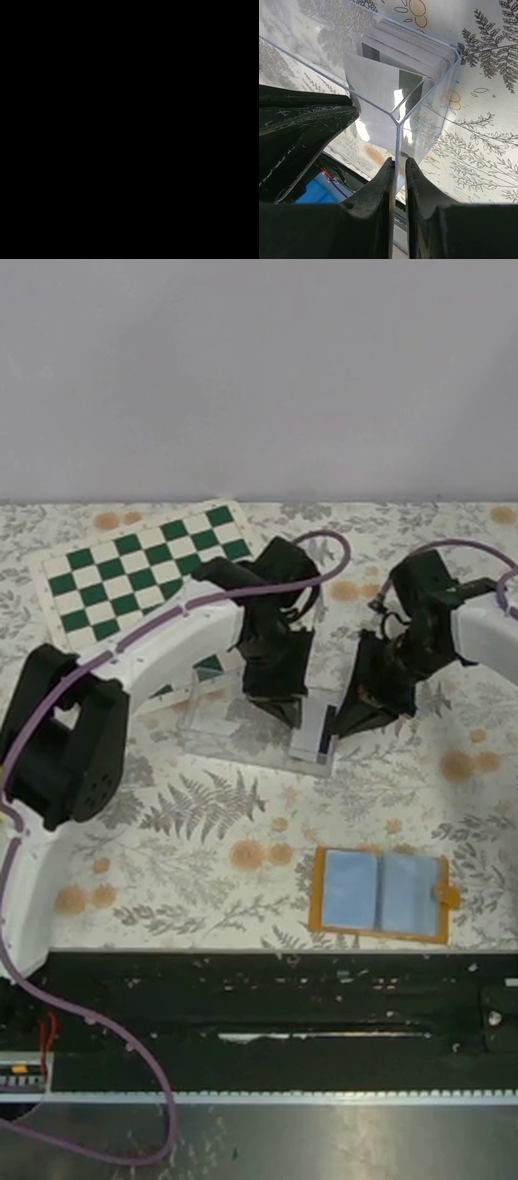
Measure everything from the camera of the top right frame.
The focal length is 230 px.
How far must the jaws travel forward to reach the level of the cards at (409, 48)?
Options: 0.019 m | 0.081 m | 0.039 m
0.039 m

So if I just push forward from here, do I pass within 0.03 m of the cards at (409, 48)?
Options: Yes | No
No

